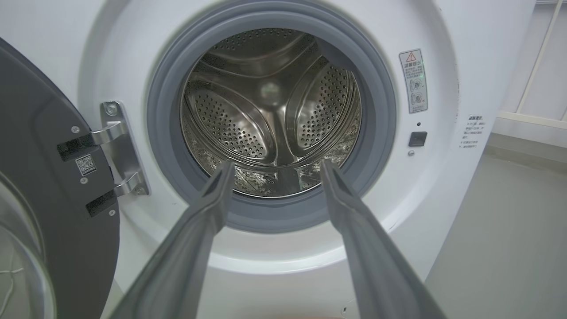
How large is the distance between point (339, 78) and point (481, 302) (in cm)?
72.8

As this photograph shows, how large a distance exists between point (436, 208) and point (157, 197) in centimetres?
45.0

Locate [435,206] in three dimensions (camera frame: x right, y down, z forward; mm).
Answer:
(249, 86, 347)

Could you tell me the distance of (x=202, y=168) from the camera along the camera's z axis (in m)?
0.418

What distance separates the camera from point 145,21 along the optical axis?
23.7cm

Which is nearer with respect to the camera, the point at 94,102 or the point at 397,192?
the point at 94,102

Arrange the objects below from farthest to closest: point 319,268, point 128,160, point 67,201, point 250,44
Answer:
point 250,44, point 319,268, point 128,160, point 67,201

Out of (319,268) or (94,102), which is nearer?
(94,102)

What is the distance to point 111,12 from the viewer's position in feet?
0.736

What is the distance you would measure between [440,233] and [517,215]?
2.591 feet

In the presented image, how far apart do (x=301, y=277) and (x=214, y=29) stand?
1.392ft

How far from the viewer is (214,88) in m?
0.653

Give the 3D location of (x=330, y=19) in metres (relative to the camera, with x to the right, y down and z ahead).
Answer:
(0.054, -0.150, 0.240)

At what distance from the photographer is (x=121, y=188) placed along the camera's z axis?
11.33 inches

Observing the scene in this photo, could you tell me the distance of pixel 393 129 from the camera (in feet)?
1.000

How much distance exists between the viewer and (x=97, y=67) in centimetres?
25.1

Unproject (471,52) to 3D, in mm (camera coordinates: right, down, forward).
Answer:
(222, -119, 245)

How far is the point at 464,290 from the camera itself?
57.7cm

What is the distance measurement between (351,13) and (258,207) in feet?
1.100

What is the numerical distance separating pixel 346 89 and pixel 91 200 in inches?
25.69

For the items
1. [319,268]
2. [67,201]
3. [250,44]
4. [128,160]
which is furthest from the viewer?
[250,44]

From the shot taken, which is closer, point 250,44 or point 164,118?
point 164,118

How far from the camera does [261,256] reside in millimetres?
406
